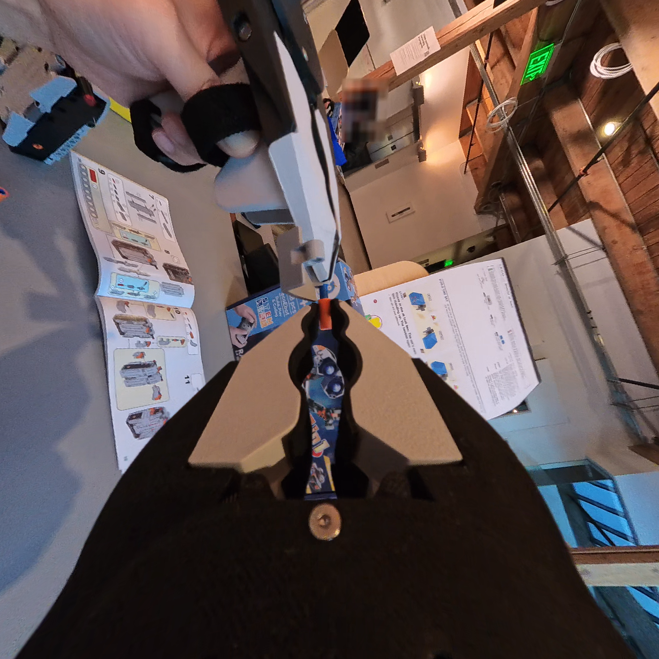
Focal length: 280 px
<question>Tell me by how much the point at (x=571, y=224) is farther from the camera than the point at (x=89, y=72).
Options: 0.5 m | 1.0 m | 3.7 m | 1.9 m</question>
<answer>3.7 m</answer>
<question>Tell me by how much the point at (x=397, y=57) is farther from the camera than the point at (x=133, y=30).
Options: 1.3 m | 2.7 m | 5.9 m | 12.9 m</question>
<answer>2.7 m</answer>
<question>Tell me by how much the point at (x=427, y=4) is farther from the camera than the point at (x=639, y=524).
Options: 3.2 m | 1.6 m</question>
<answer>1.6 m</answer>
